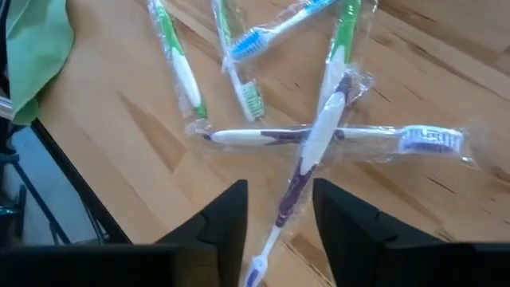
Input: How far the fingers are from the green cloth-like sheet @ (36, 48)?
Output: 40.4cm
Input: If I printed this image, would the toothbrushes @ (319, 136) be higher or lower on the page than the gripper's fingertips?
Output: higher
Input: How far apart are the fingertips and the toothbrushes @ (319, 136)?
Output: 7.3cm
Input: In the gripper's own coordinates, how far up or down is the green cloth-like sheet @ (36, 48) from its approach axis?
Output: up: 5.5cm
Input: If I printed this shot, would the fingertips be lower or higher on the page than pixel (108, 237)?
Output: higher
